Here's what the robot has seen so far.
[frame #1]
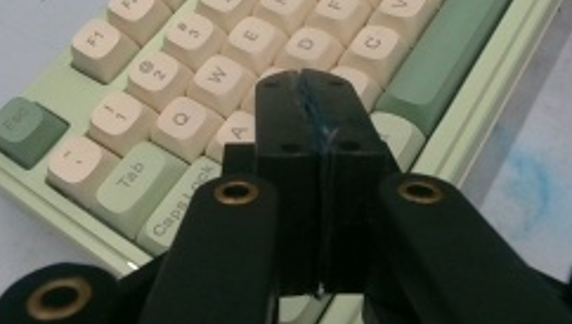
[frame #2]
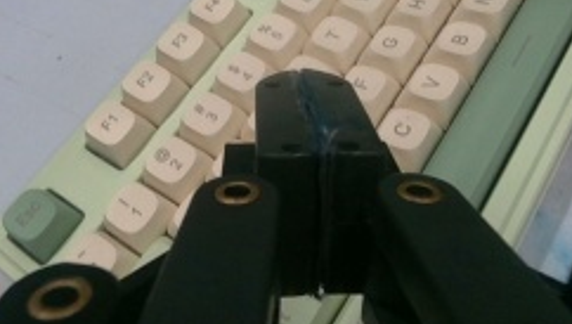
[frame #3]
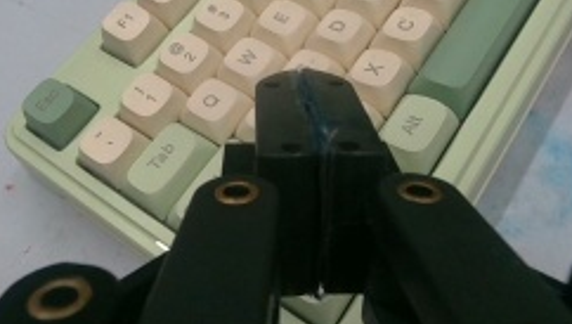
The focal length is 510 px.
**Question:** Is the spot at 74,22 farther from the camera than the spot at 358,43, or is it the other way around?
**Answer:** the spot at 74,22

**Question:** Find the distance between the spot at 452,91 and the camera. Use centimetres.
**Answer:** 14.5cm

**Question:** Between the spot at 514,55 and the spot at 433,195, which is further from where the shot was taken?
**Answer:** the spot at 514,55

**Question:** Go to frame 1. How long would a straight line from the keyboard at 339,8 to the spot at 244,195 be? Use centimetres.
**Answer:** 11.0cm

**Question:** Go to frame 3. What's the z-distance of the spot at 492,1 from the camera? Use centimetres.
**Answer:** 15.8cm

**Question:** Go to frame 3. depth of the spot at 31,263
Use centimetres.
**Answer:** 17.9cm

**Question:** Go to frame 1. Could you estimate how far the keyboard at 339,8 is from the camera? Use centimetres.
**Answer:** 17.0cm

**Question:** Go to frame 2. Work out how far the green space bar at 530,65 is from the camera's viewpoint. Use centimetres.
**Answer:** 15.3cm

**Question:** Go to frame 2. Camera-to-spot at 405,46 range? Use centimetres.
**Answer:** 16.6cm

